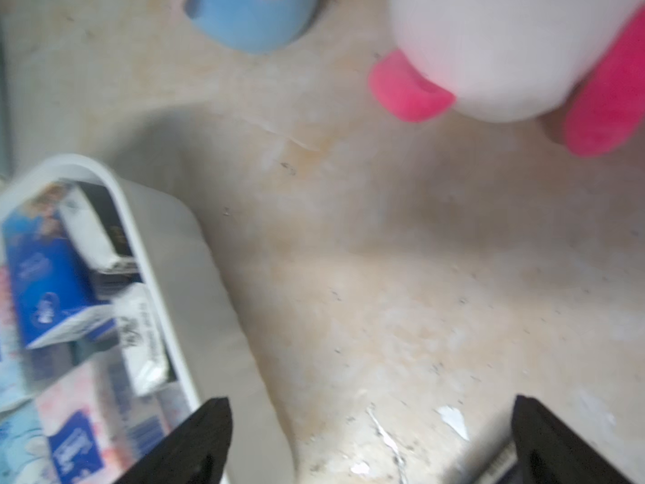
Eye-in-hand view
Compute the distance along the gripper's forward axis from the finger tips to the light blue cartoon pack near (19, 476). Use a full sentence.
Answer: For the fingertips to be even with the light blue cartoon pack near (19, 476), the arm must advance 1.2 in.
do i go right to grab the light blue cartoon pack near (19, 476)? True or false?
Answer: false
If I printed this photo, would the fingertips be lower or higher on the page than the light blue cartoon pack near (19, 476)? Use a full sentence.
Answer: The fingertips are higher in the photo.
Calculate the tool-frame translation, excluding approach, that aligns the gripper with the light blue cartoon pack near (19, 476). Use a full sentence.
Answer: Aligning the claw with the light blue cartoon pack near (19, 476) in the gripper's own frame takes 7.3 in to the left and 3.5 in down.
